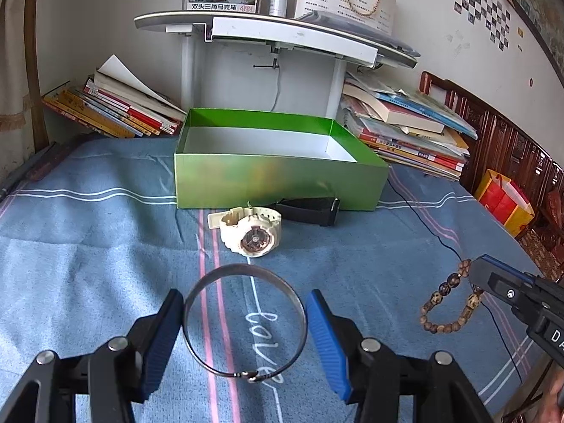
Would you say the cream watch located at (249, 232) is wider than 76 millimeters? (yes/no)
no
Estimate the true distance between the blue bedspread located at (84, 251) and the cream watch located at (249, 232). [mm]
174 millimeters
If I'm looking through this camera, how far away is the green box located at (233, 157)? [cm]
27.1 centimeters
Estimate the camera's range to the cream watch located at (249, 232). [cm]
24.1 centimeters
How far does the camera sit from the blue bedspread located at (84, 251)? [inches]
9.4 inches
